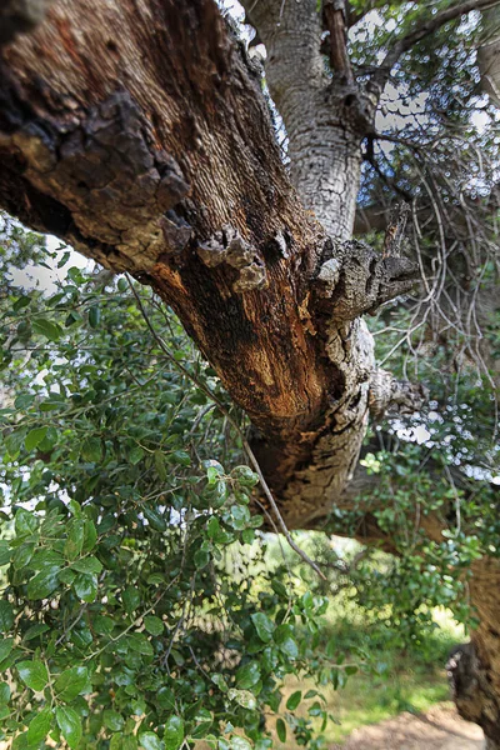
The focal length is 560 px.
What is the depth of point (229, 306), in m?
0.769
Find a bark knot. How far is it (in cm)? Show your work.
Location: (110, 180)
Endpoints: (29, 120), (176, 249)
Size in pixels = √((176 − 29)² + (249 − 120)²) = 196 px
Actual size ≈ 21.0 cm
Depth = focal length × actual size / size in pixels = 560 × 21.0 / 196 = 60.0 cm
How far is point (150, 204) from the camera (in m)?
0.620
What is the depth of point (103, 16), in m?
0.577
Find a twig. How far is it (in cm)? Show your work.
Location: (239, 431)
Endpoints: (126, 274), (324, 579)
Size in pixels = √((324 − 126)² + (579 − 274)²) = 364 px
Actual size ≈ 56.9 cm
Depth = focal length × actual size / size in pixels = 560 × 56.9 / 364 = 87.5 cm
